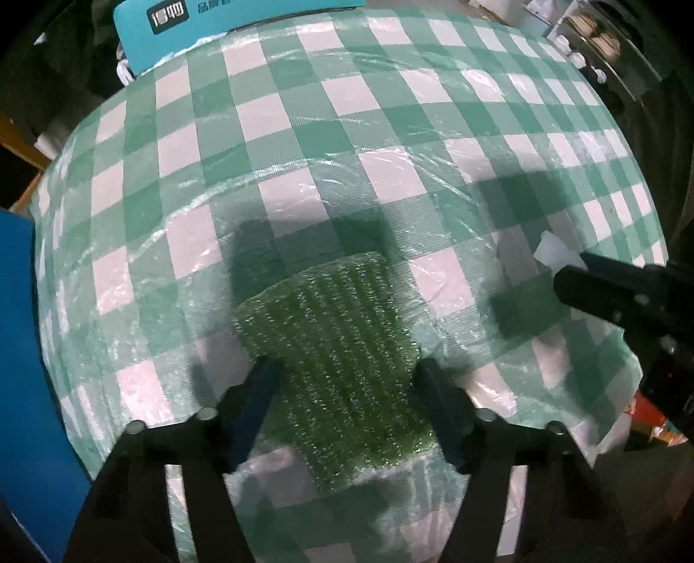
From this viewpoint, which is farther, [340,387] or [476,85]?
[476,85]

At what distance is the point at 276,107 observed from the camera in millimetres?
133

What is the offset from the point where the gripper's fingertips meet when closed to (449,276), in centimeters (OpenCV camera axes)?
(5.5, -4.3, 0.1)

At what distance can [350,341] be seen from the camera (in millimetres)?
114

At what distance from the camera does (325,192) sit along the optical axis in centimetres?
13.2

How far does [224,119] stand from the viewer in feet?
0.423

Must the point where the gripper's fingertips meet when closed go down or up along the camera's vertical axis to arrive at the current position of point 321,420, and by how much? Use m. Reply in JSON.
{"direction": "down", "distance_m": 0.023}

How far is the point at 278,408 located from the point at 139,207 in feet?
0.459

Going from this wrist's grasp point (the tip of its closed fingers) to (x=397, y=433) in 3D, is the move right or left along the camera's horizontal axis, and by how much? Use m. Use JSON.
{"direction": "right", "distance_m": 0.024}

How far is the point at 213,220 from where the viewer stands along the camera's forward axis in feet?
0.410

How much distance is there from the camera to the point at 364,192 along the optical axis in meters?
0.134

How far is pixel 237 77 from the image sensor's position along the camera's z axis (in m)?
0.129

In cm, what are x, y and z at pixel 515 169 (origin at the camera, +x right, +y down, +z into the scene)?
(11.8, -8.5, 14.2)

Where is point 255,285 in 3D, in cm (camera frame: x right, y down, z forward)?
(-4.3, -0.3, 12.4)

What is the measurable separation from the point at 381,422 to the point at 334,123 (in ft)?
0.538

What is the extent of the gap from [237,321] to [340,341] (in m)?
0.047

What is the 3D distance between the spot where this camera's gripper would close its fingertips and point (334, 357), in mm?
19

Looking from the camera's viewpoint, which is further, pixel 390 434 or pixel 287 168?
pixel 287 168

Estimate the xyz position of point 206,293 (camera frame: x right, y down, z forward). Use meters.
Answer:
(-0.070, 0.001, 0.121)

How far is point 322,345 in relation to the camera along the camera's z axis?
11.3cm

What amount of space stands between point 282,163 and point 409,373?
12.6cm

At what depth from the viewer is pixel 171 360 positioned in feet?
0.371

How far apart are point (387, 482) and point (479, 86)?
10.97 inches

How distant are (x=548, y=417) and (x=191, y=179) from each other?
0.258m

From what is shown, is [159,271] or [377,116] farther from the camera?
[377,116]
